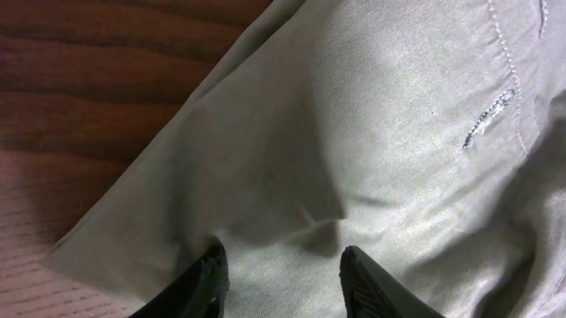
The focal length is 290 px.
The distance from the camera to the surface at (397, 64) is thirteen centimetres.
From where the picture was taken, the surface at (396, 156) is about fourteen centimetres away.
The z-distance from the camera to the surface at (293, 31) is eleven centimetres.
